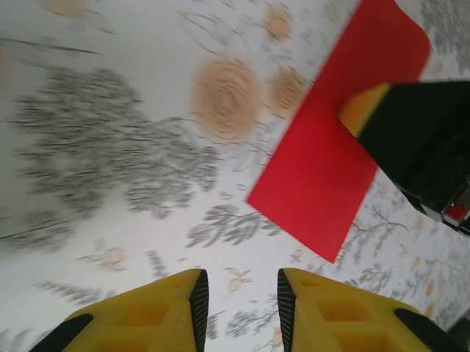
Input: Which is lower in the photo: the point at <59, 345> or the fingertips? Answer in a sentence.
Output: In the photo, the point at <59, 345> appears lower than the fingertips.
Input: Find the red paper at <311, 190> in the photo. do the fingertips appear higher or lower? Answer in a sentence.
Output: In the photo, the fingertips appear lower than the red paper at <311, 190>.
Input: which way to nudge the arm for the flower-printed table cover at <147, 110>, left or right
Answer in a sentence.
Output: Relative to the end effector, the flower-printed table cover falls on the left.
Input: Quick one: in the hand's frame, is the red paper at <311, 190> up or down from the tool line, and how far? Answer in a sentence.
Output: In gripper coordinates, the vertical correction needed to align with the red paper at <311, 190> is 2.1cm down.
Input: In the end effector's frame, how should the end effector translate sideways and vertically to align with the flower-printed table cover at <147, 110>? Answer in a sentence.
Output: The alignment correction needed for the flower-printed table cover at <147, 110> in the gripper's frame is 4.1cm left and 4.3cm up.
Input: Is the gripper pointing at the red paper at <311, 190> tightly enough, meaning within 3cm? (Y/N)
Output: N
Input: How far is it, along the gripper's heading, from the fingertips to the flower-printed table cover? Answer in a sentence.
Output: To be level with the flower-printed table cover, the gripper must still advance 5.5cm.
